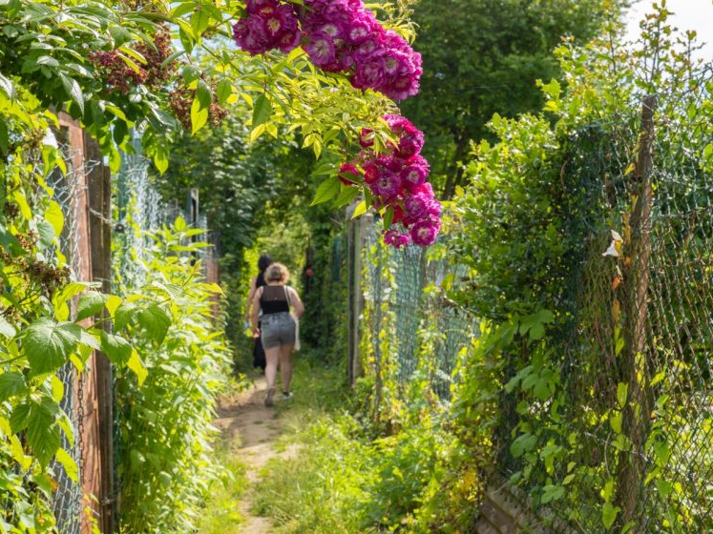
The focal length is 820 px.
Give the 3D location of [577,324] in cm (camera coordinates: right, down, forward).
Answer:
(88, 23, 325)

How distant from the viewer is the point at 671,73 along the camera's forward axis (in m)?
3.10

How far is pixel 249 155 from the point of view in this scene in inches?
552

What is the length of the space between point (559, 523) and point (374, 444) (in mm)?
3691

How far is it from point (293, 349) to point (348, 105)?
8070 millimetres

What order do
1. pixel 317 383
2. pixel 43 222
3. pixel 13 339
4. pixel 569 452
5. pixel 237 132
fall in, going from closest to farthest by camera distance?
pixel 13 339 < pixel 43 222 < pixel 569 452 < pixel 317 383 < pixel 237 132

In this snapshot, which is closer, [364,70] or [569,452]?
[364,70]

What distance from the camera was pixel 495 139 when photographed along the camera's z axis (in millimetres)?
18517

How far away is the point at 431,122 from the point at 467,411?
16.9 metres

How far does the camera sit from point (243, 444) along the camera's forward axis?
301 inches

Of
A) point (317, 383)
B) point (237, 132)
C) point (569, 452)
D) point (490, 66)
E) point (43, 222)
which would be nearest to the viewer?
point (43, 222)

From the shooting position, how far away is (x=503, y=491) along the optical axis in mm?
3845

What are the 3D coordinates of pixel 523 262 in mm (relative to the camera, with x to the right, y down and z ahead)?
(712, -18, 3484)

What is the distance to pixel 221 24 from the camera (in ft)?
6.53

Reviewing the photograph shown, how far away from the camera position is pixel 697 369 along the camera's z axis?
93.9 inches

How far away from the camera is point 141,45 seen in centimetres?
235

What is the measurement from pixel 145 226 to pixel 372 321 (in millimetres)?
2460

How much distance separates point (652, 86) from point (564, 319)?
0.99 meters

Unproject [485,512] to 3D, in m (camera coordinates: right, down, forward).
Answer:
(0.63, 1.20, 4.00)

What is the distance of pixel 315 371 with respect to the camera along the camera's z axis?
12.0 metres

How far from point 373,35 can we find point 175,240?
3370 mm

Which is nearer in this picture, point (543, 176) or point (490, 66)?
point (543, 176)
